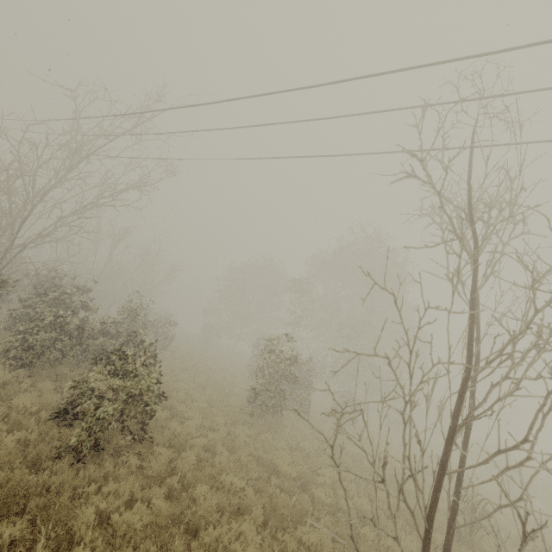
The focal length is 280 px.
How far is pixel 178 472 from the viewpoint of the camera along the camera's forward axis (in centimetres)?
709

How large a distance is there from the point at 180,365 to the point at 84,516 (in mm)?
14653

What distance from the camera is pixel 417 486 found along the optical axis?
402cm

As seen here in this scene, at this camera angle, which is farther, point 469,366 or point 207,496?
point 207,496

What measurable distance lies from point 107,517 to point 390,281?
80.9ft

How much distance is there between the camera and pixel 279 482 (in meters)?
8.17

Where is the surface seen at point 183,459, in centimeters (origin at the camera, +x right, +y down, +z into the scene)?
(-250, 493, 743)

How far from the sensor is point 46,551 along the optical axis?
4.11m

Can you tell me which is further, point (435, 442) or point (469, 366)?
point (435, 442)

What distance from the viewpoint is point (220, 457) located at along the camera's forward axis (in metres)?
7.75

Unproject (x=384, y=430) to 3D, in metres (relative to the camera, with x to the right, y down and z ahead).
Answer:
(7.97, 11.40, 20.33)

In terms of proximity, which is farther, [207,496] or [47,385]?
[47,385]

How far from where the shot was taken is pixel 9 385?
24.7 ft

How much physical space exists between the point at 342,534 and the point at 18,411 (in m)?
8.54

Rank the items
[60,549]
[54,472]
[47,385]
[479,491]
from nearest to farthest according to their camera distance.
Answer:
1. [60,549]
2. [54,472]
3. [47,385]
4. [479,491]

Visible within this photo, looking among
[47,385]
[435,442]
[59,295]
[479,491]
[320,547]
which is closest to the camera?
[320,547]

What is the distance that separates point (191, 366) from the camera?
1920 cm

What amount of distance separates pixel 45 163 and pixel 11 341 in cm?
924

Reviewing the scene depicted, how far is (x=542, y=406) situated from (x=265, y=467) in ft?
25.4

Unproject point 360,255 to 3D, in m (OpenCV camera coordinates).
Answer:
(8.45, -2.04, 27.73)

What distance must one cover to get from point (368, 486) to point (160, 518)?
8.76m

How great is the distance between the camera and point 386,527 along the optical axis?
7.84 m
